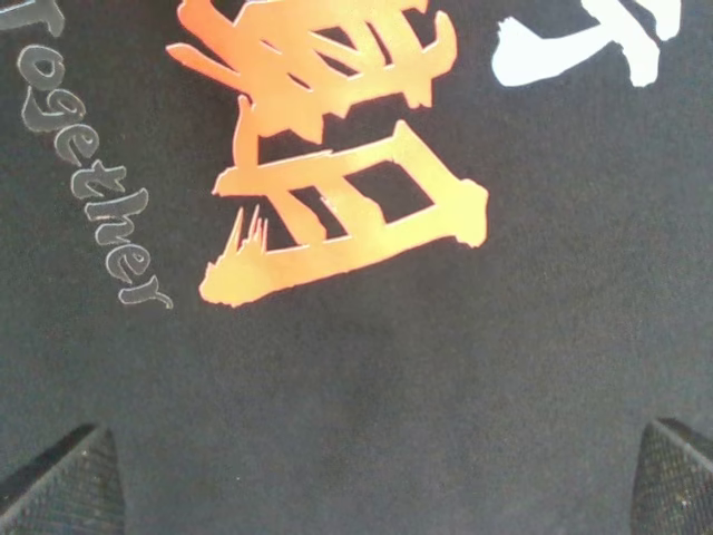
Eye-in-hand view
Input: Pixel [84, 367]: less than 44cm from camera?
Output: Yes.
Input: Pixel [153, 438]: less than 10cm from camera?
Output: No.
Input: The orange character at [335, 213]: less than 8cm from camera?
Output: No.
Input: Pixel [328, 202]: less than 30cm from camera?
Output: Yes.
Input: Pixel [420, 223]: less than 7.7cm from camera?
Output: No.
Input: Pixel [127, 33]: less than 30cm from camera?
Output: Yes.
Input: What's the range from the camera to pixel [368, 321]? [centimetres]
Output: 18.3cm.
